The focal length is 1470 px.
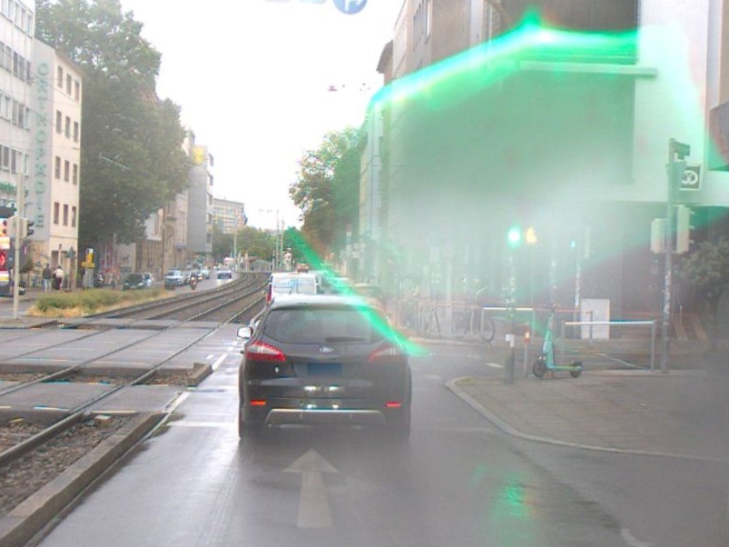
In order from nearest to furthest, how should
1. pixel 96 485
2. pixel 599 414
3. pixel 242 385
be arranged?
1. pixel 96 485
2. pixel 242 385
3. pixel 599 414

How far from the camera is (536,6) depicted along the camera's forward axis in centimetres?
4613

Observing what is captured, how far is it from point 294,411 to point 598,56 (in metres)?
29.1

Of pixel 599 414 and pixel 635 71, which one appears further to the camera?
pixel 635 71

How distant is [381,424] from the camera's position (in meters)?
14.3

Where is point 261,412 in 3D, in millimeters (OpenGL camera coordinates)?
(-1001, -1280, -14128)

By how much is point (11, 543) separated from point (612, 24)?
40101 mm

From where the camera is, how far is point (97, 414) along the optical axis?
18.2 metres

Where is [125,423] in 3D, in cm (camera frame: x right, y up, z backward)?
(-269, -162, -1647)

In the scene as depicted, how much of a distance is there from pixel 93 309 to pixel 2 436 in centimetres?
4297

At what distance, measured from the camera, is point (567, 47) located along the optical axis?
41399 millimetres

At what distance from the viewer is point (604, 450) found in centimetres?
1478

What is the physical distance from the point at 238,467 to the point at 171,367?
49.1 ft

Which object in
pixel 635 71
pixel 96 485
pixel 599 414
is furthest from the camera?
pixel 635 71

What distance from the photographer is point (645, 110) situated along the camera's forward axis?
4150 cm

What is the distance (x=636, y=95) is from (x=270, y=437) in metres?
28.5

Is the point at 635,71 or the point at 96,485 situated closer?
the point at 96,485

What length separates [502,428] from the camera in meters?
17.2

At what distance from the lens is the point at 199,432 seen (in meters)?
15.4

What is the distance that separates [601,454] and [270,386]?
326 centimetres

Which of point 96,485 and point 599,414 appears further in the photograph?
point 599,414

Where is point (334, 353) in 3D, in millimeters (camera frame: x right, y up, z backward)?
(-295, -736, -14181)

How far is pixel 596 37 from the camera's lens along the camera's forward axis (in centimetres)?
4142
